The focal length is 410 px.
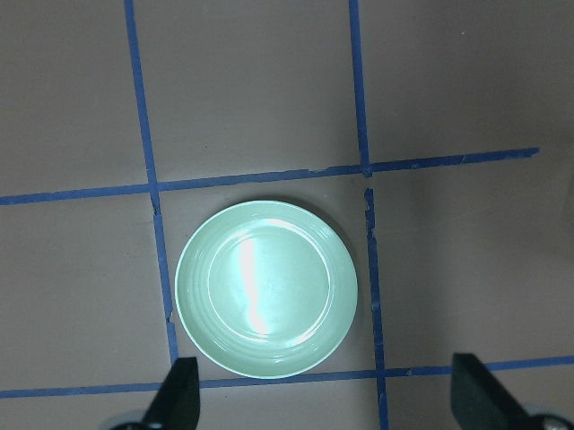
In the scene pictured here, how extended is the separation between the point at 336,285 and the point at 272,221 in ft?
0.34

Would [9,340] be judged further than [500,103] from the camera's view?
Yes

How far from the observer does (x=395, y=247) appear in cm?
47.2

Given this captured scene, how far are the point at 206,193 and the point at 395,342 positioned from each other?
0.921ft

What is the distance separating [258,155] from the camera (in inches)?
18.37

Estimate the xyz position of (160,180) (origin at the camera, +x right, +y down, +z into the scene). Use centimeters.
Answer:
(-15.0, -3.9, 47.6)

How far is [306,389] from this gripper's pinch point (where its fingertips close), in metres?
0.37

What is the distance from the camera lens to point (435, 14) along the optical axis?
0.44 meters

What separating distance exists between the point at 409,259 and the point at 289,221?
0.14m

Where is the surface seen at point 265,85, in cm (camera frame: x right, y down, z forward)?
(-2.8, -14.2, 45.7)

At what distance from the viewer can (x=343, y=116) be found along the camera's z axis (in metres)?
0.46

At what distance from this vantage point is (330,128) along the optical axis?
0.46 meters

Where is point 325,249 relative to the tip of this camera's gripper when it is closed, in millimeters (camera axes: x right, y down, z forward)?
(27, -18, 310)

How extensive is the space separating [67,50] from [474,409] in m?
0.52

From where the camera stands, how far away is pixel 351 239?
0.47 metres

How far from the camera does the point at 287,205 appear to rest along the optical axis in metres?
0.46

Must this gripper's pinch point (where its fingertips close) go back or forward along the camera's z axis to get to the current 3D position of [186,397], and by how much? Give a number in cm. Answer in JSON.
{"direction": "back", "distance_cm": 2.6}

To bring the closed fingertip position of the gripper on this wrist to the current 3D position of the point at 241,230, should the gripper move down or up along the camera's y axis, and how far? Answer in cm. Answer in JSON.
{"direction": "up", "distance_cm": 4.0}

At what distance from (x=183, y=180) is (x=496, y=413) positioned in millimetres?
413

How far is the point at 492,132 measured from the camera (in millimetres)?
451

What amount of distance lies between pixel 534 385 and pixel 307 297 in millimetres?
287

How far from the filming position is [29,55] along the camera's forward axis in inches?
18.30

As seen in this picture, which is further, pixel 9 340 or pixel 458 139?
pixel 9 340

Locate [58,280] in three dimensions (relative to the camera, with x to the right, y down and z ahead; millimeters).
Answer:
(-279, 80, 497)
